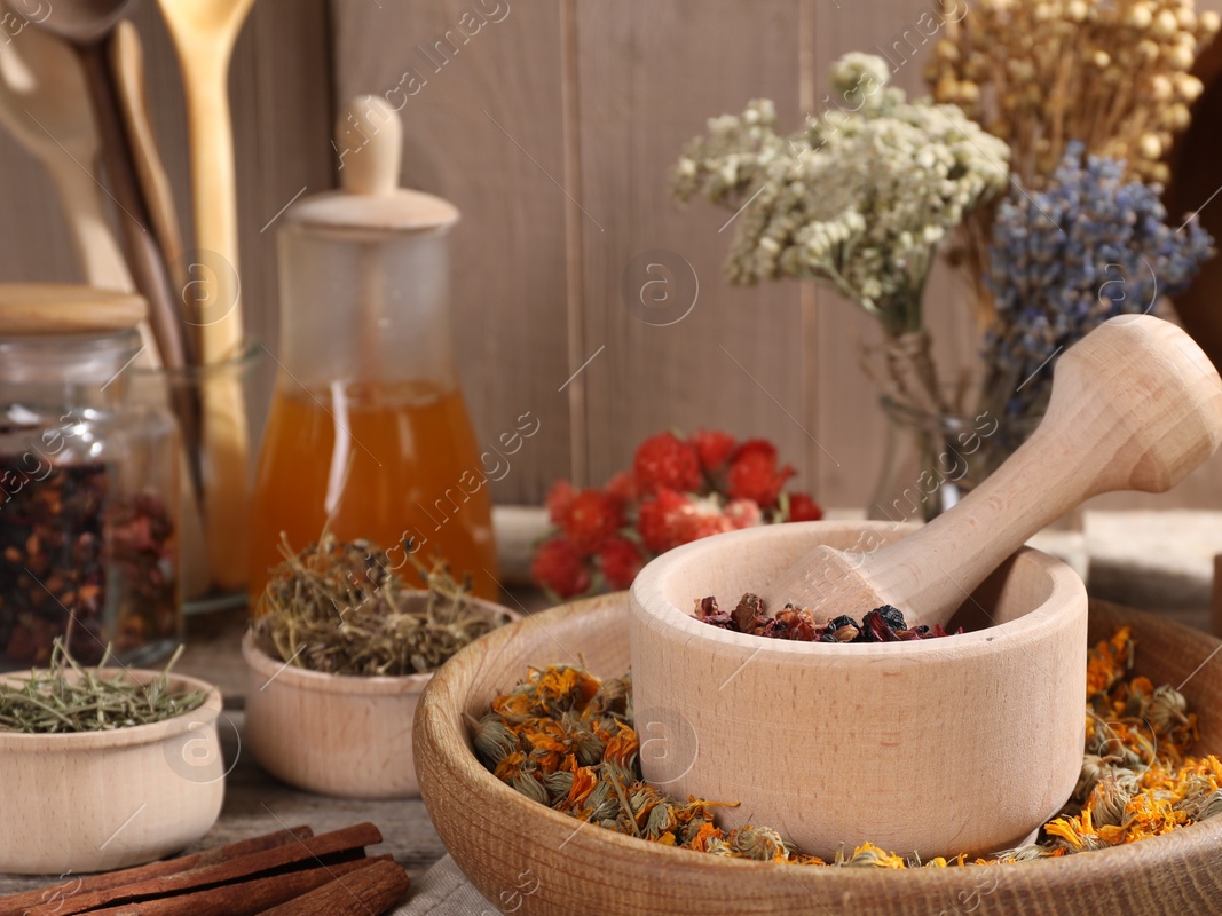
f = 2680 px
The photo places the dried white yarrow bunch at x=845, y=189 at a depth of 75.9 cm.
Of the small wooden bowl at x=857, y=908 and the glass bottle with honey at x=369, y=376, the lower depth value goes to the small wooden bowl.
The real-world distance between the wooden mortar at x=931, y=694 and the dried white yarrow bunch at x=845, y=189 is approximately 22.9 cm.
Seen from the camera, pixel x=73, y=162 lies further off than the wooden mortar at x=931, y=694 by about 25.9 cm.
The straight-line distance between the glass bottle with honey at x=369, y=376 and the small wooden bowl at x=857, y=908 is 31.5 cm.
